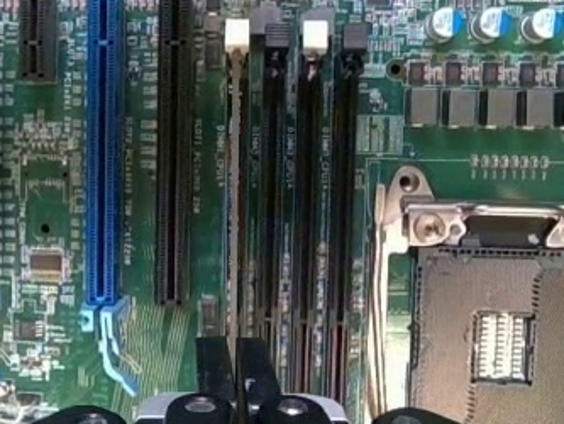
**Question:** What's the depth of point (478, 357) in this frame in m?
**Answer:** 0.206

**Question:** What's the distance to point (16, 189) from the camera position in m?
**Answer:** 0.195

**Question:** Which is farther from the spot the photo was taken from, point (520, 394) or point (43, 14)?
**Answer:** point (520, 394)

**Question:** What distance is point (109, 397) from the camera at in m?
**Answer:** 0.204

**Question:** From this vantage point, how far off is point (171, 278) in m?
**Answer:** 0.195

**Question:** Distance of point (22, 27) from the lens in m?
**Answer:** 0.180

